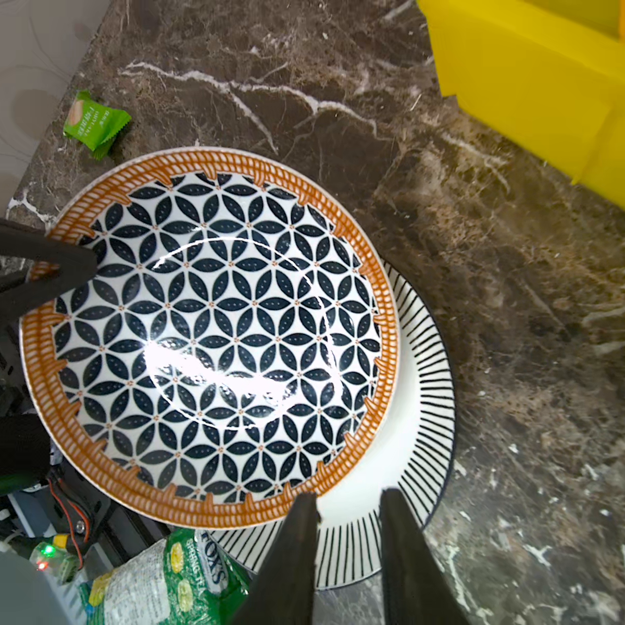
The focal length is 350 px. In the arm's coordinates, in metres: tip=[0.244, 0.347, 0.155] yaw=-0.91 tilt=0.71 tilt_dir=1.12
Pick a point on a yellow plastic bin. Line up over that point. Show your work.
Yellow plastic bin: pixel (541, 87)
Going straight down, the gripper lands at: (418, 434)
Offset right in the image ≈ 0.070 m
Offset up in the image ≈ 0.153 m
Image right, in the arm's axes = (cos(yaw), sin(yaw)) = (cos(-0.91), sin(-0.91)) = (0.614, -0.790)
Image up, in the arm's axes = (-sin(yaw), cos(yaw)) = (0.790, 0.614)
Move = offset right × image right + offset up × image up = 0.070 × (0.614, -0.790) + 0.153 × (0.790, 0.614) = (0.164, 0.039) m
New position = tip + move = (0.244, 0.347) + (0.164, 0.039) = (0.408, 0.386) m
Distance to move = √(0.164² + 0.039²) = 0.169 m
Lined up to begin with (within 0.02 m)? 0.169 ≥ 0.02, so no
